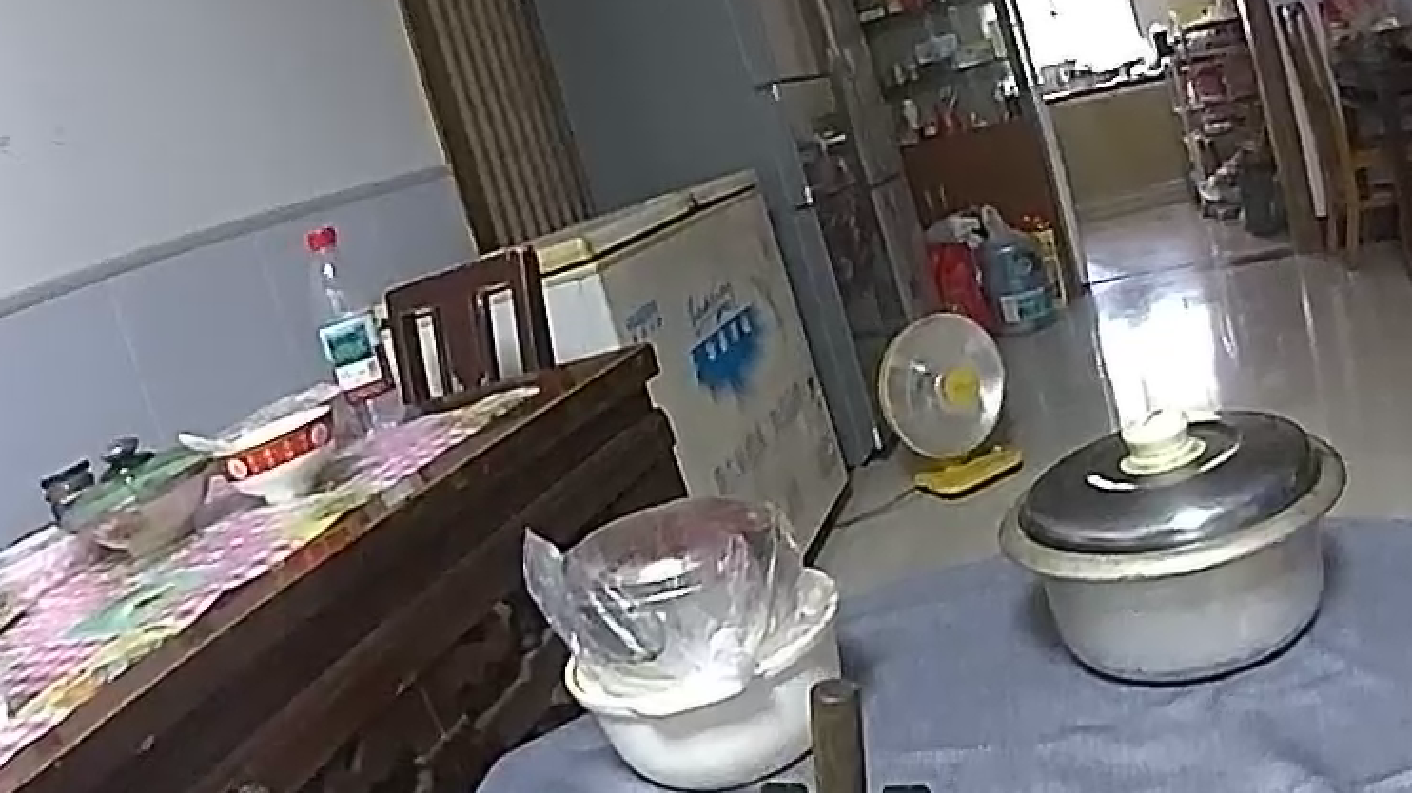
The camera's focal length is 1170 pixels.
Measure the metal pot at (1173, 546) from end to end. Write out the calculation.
True size ~ 19.4 cm
Endpoints: (1003, 547), (1323, 547)
Size in the image = 1323 - 1003 = 320 px
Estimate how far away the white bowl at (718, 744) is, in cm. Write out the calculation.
True size ~ 15.2 cm
Endpoints: (610, 741), (838, 655)
Size in the image = sqrt((838 - 610)**2 + (741 - 655)**2) = 244 px
Distance = focal length * true size / size in the image = 1170 * 15.2 / 244 = 72.9 cm
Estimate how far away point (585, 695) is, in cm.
70.6
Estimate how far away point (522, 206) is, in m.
2.953
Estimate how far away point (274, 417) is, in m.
1.033
